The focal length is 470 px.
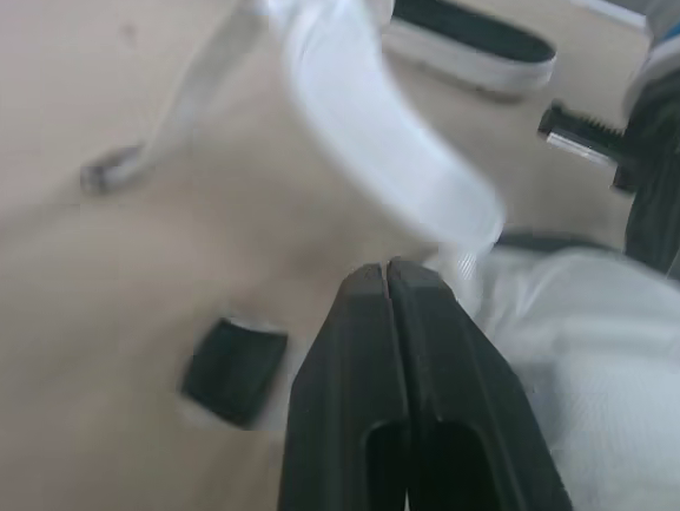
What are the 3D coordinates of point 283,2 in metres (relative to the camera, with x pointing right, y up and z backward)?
(-0.013, 0.058, -0.107)

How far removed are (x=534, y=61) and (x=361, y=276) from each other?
0.290m

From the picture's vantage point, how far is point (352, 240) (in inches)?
7.31

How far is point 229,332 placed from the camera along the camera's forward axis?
0.143 m

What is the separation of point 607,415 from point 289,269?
0.379 feet

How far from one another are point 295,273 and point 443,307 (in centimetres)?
10.1

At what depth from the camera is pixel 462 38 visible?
1.016ft

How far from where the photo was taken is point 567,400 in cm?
7.2

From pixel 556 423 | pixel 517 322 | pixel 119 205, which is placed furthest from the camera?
pixel 119 205

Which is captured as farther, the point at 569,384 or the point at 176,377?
the point at 176,377

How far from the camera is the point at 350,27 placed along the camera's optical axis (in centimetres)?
11.8

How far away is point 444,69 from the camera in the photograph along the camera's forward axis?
321 millimetres

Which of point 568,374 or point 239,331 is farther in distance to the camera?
point 239,331

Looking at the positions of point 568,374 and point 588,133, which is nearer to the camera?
point 568,374

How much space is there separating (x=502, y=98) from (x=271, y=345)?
27.1 centimetres

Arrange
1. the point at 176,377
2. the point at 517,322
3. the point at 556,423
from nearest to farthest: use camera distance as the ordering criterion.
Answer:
the point at 556,423
the point at 517,322
the point at 176,377

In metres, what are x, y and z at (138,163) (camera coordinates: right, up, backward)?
(-0.081, 0.037, -0.188)

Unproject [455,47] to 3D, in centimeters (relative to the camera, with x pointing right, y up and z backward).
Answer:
(7.8, 14.0, -31.1)

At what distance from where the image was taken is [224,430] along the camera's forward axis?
0.400 feet

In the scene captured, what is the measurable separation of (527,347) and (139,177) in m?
0.155

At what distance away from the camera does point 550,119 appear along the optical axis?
7.83 inches

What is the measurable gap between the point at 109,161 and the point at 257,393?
11.6cm

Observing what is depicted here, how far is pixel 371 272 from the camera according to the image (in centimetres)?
9.1
